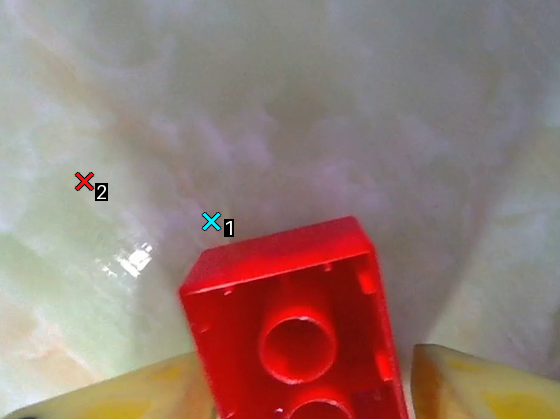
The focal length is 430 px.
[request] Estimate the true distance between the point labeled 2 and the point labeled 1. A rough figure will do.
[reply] About 0.03 metres, straight-line.
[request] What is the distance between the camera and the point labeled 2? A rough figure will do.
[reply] It's 0.09 metres away.
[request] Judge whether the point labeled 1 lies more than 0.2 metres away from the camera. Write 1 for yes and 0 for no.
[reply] 0
